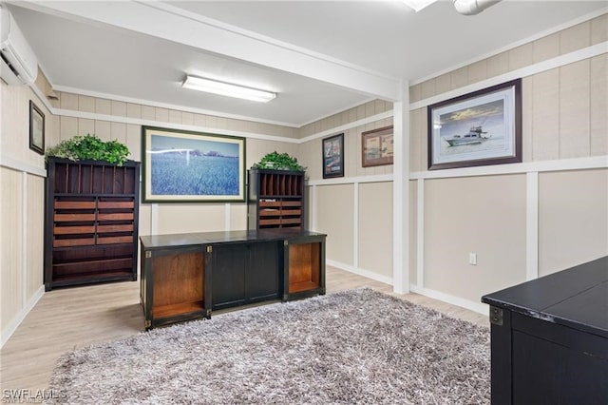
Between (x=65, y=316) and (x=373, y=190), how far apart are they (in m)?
3.80

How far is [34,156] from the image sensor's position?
3248mm

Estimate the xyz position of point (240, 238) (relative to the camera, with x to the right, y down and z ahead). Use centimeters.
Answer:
(-65, 37, 321)

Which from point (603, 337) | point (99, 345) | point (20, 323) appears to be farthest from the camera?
point (20, 323)

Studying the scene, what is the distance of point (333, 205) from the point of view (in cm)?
522

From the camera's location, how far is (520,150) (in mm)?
2828

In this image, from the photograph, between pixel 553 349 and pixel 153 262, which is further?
pixel 153 262

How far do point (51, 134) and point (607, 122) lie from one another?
5.77 metres

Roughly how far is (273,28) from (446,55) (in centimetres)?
179

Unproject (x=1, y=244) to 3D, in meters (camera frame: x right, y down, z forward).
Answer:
(-2.32, 0.32, 2.38)

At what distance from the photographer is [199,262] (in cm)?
300

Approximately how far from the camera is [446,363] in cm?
208

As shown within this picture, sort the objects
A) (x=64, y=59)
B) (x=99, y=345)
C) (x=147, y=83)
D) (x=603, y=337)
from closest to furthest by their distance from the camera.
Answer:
(x=603, y=337)
(x=99, y=345)
(x=64, y=59)
(x=147, y=83)

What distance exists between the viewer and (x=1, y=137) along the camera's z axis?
2324mm

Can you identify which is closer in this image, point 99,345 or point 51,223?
point 99,345

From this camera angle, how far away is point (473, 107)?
10.4ft

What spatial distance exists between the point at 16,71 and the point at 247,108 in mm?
2948

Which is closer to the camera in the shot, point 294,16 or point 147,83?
point 294,16

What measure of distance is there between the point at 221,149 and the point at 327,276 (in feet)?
8.88

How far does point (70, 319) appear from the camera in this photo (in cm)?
287

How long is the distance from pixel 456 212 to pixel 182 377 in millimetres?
2964

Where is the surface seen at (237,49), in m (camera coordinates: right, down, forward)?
(-0.57, -1.30, 2.66)

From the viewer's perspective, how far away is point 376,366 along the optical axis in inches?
81.0
